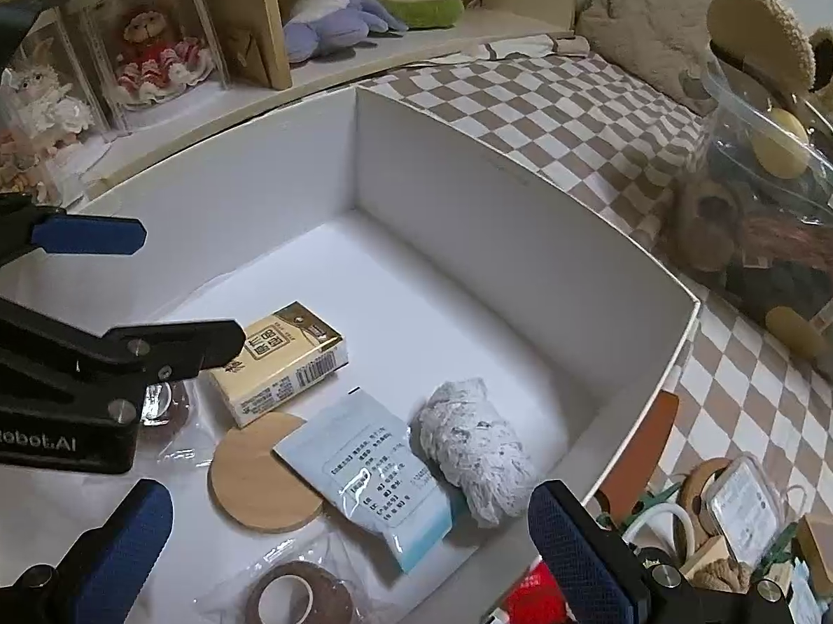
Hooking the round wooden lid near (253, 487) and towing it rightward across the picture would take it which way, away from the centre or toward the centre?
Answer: toward the centre
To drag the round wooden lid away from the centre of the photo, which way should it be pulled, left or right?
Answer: left
